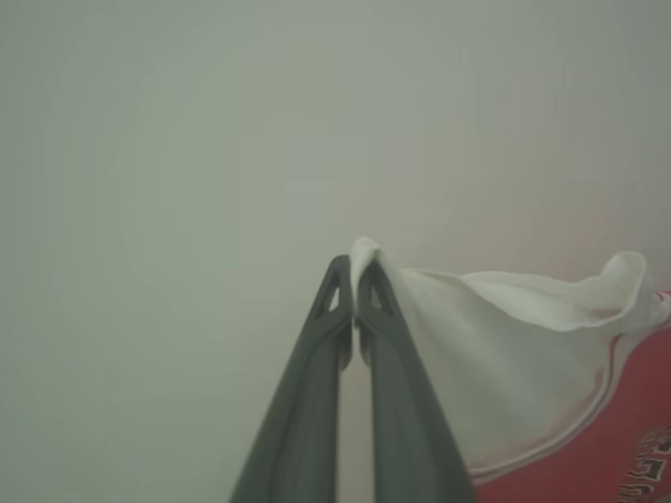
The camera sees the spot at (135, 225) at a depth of 288 millimetres.
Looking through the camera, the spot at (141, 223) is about 288 millimetres away.
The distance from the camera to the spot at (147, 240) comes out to 291 millimetres.
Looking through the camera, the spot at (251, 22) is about 279 millimetres away.
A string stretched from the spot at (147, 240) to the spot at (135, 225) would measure 15 millimetres.
